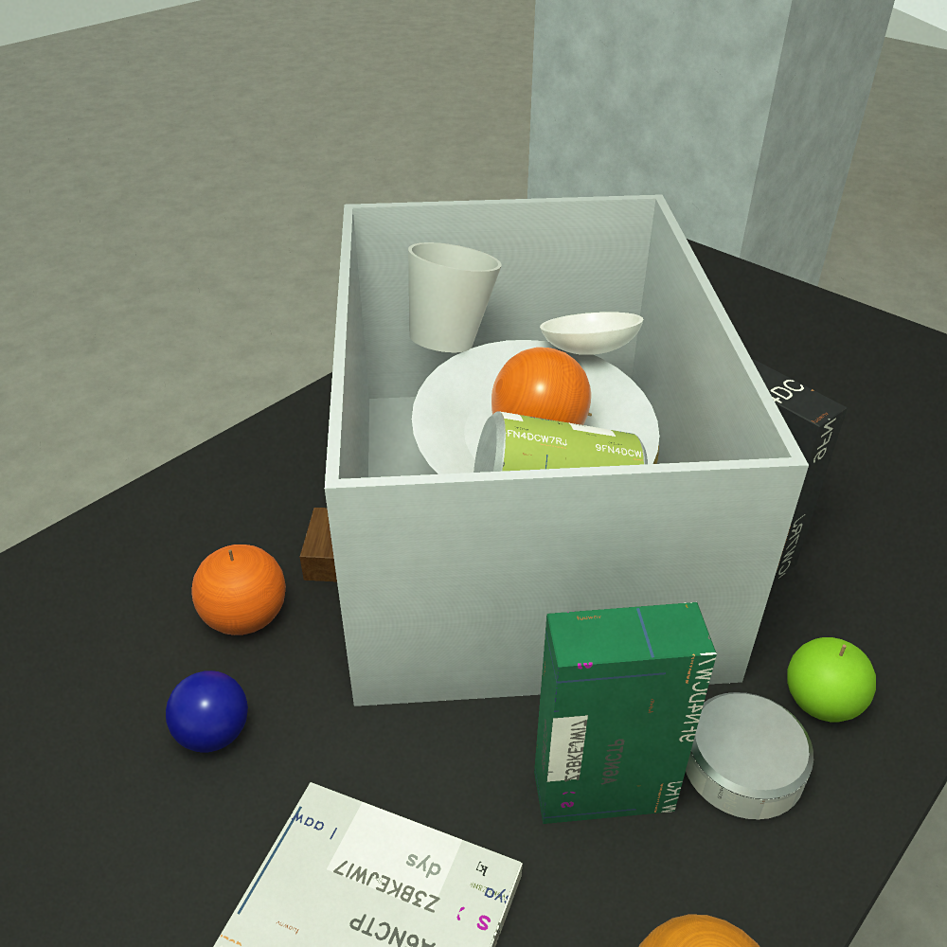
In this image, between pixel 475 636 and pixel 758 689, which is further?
pixel 758 689

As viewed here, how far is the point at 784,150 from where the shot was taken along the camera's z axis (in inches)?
75.01

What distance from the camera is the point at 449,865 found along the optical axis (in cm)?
59.6

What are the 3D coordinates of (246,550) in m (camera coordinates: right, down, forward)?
(-0.180, 0.061, 0.742)

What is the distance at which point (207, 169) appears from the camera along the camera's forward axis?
3.29 m

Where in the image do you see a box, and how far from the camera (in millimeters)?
[619,709], 557 millimeters

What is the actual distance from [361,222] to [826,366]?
0.55m

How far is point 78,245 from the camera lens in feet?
9.33

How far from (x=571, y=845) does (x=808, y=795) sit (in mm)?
172

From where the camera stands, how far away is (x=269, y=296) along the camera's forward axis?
2.61m

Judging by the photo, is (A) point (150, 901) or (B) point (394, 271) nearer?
(A) point (150, 901)

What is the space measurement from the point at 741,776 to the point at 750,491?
0.19 meters

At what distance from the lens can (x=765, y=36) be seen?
5.624ft

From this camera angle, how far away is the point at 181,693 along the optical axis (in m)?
0.65

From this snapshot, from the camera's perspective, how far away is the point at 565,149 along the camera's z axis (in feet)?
7.06

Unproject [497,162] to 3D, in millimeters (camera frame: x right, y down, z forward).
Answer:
(86, -1111, 3337)

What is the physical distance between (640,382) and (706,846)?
0.49 meters

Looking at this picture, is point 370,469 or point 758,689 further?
point 370,469

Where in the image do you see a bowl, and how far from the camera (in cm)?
(592, 325), 85.2 cm
